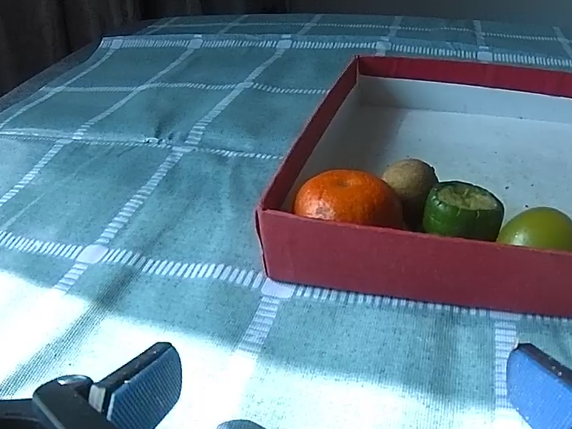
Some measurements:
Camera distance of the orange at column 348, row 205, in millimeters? 206
